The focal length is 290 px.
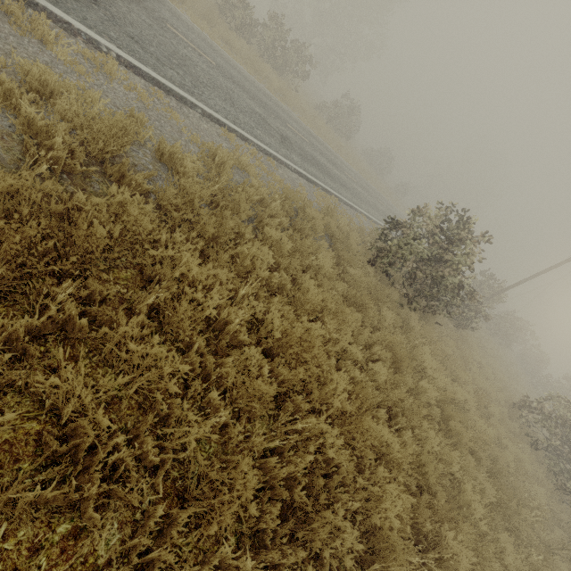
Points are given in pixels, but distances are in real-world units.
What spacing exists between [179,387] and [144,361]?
0.65 meters

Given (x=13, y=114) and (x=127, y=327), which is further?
(x=13, y=114)

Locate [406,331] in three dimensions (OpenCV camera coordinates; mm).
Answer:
(3652, 1388, 8625)

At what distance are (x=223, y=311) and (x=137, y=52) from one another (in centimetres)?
617

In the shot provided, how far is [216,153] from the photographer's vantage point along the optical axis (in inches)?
229

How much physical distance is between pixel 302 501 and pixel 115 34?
8631mm

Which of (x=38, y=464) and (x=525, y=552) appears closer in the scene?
(x=38, y=464)

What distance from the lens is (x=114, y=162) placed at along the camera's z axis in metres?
3.98

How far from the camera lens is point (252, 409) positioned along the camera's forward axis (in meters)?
3.25

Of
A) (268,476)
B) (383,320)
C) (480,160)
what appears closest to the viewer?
(268,476)

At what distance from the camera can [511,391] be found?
17.3 meters

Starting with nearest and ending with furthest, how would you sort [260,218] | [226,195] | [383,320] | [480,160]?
[226,195]
[260,218]
[383,320]
[480,160]

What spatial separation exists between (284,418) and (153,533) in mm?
1659

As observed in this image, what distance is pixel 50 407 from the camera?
2.15 m

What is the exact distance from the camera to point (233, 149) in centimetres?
735

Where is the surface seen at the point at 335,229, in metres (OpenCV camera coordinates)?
(1.48, -1.66, 8.51)

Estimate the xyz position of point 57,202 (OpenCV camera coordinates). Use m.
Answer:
(-2.53, -0.92, 3.17)

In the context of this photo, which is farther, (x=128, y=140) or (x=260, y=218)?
(x=260, y=218)

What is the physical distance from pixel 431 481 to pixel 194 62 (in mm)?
11419

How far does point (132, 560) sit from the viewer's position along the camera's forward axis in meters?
2.00

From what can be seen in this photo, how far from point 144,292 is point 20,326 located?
1.10m

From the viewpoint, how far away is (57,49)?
14.6 feet

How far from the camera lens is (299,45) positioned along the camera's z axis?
818 inches
